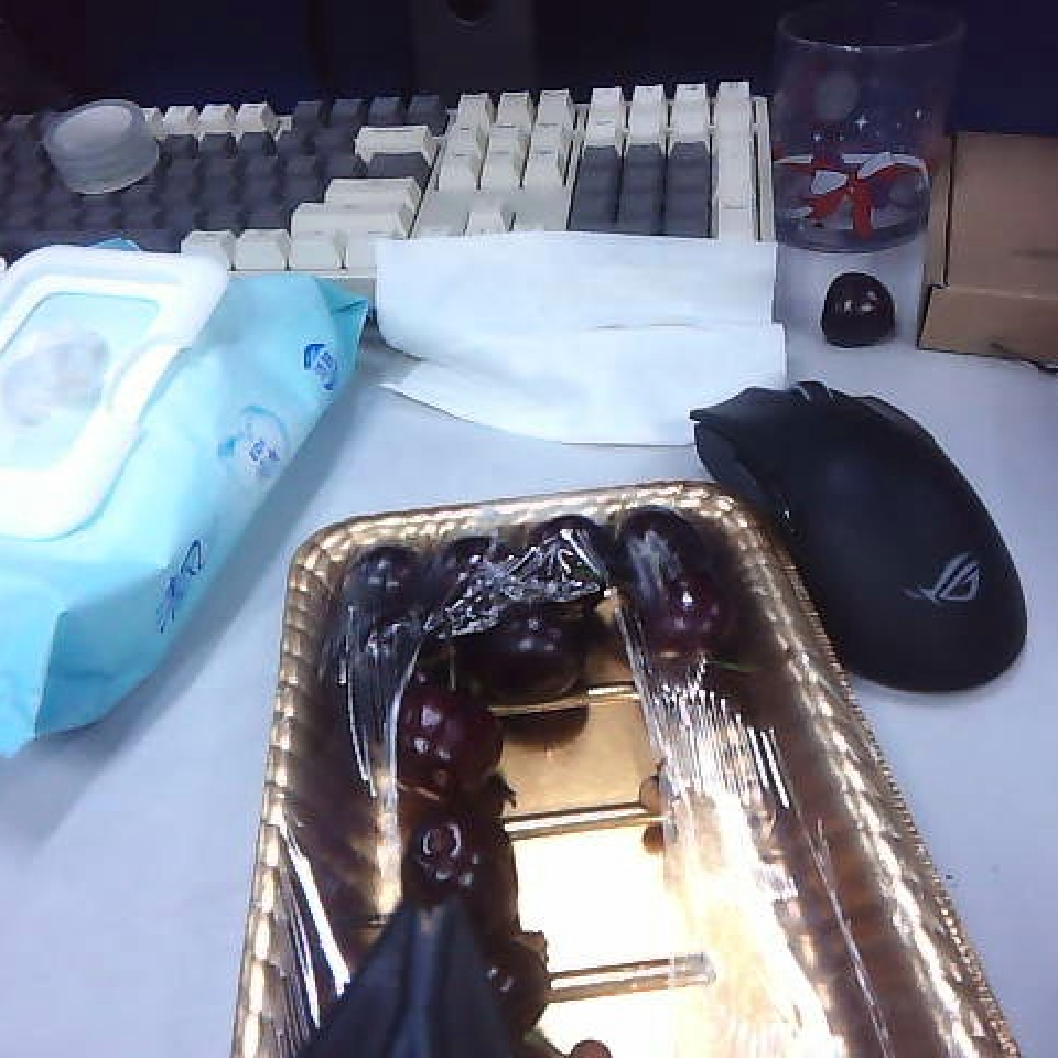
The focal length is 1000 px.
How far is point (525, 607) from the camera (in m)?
0.255
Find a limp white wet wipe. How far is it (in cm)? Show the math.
Pixel: (578, 329)
Edges: (386, 339), (785, 339)
Size in the image = 785 − 386 = 399 px
Real size ≈ 15.4 cm
Distance = focal length × real size ÷ size in the image = 1000 × 15.4 ÷ 399 = 38.6 cm
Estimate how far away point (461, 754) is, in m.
0.235
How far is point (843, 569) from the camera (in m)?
0.272
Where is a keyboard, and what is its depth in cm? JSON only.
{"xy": [468, 155], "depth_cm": 45.2}
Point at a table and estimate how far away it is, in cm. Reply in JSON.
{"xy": [69, 884], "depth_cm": 24.0}
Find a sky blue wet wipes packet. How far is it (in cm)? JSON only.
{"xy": [135, 560], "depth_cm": 27.1}
